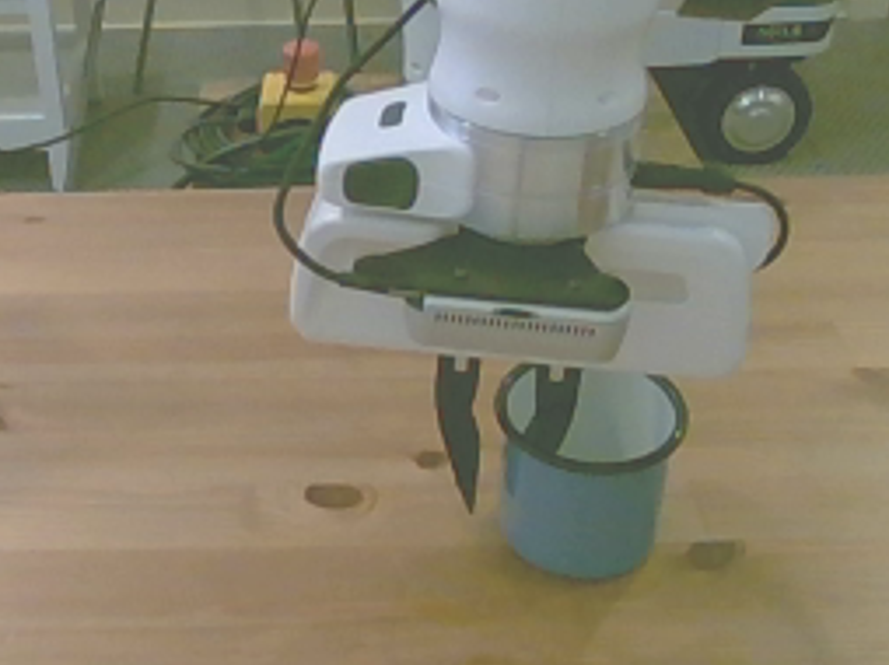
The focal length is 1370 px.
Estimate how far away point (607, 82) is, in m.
0.517
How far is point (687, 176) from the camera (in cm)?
56.2
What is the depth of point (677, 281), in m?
0.575
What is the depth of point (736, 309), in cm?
57.4
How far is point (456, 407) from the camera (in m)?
0.638
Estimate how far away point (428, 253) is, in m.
0.591
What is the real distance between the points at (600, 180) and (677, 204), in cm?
5.1
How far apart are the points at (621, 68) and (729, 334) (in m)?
0.135
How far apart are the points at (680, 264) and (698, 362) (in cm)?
5.0
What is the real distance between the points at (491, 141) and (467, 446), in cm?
17.8
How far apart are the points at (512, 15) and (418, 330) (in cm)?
16.4
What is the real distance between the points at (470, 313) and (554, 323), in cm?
3.6
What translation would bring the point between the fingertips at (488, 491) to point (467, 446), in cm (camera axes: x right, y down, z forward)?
-1.4, -2.6, -2.7
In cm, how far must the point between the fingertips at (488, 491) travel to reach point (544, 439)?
5.2
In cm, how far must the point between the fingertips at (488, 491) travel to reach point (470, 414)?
5.8
